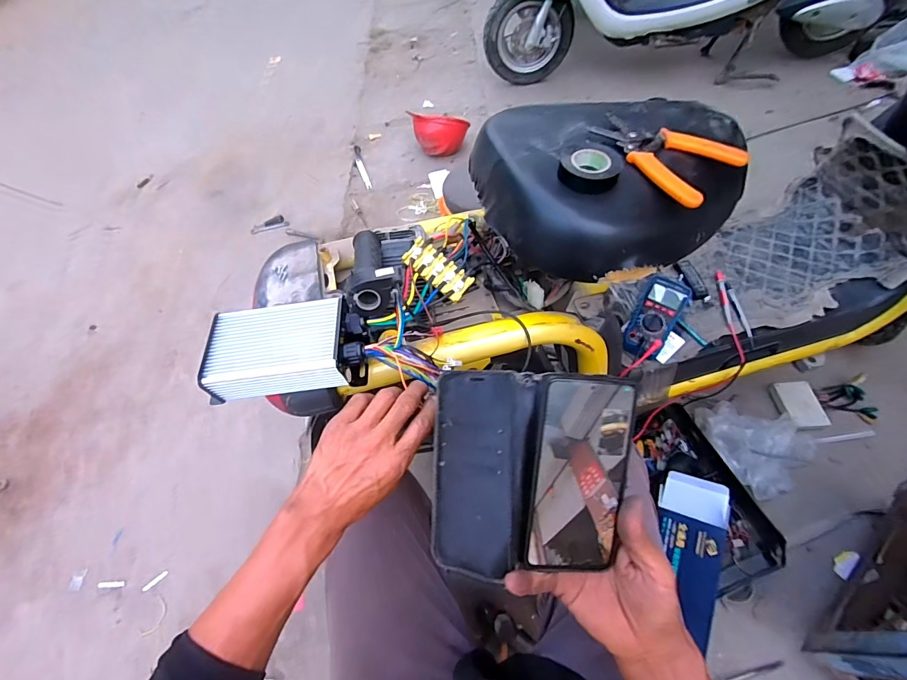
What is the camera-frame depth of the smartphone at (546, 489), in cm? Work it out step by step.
Opposite edges: (499, 370), (499, 583)
Real size across the line of sight: about 17.2 cm
Size in pixels = 583 - 370 = 213 px
Focal length: about 410 px
Depth = focal length * real size / size in pixels = 410 * 17.2 / 213 = 33.1 cm
